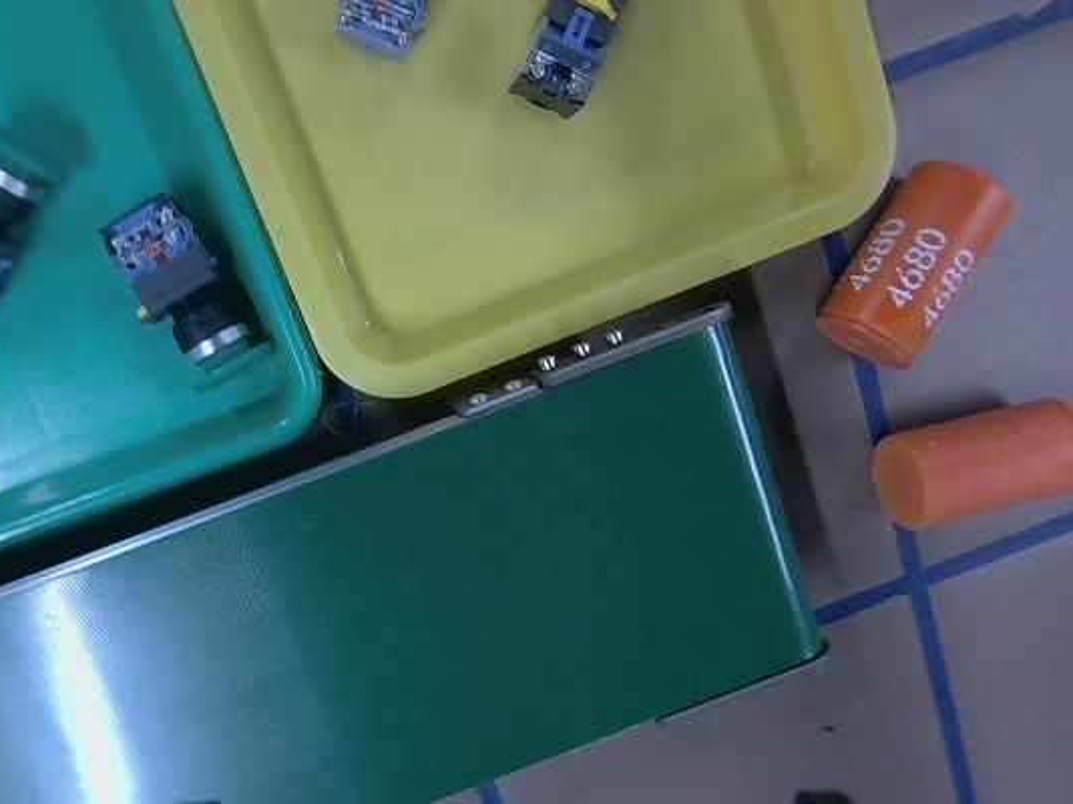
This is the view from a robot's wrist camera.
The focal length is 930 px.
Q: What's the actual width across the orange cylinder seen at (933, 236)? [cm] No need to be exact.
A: 4 cm
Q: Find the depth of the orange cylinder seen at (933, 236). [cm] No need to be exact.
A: 39 cm
